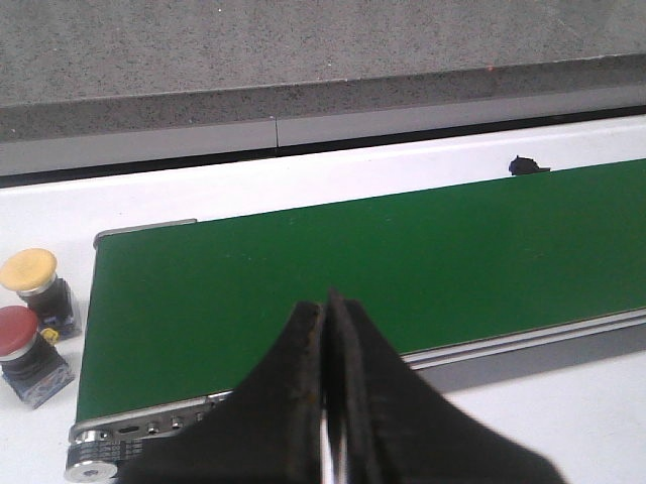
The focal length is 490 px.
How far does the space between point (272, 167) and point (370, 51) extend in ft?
0.559

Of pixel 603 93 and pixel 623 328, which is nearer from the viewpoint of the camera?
pixel 623 328

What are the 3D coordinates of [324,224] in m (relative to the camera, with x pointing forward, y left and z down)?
(0.402, 0.000, 0.004)

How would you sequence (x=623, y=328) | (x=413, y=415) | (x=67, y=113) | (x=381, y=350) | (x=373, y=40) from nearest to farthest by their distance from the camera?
(x=413, y=415)
(x=381, y=350)
(x=623, y=328)
(x=67, y=113)
(x=373, y=40)

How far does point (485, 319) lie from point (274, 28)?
0.421m

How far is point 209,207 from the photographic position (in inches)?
20.11

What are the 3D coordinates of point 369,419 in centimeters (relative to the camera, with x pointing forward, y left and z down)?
(6.7, -0.6, 2.7)

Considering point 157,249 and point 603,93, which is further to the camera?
point 603,93

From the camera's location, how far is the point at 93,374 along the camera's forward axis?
1.010 ft

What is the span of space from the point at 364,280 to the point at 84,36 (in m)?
0.438

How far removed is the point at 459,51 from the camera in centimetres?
55.8

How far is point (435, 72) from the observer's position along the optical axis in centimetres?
52.8

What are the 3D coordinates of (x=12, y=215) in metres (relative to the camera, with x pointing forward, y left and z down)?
(0.496, 0.309, -0.004)

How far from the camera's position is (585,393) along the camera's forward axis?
37.8 centimetres

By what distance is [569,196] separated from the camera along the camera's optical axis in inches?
16.87

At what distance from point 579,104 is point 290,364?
64.6 centimetres

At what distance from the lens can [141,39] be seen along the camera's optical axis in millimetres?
559

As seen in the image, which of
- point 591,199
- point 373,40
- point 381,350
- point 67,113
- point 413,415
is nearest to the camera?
point 413,415

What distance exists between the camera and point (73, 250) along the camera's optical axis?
466 millimetres

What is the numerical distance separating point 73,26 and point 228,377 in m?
0.480

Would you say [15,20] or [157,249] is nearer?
[157,249]

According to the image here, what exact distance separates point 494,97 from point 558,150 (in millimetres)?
103

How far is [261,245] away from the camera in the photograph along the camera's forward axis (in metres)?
0.386
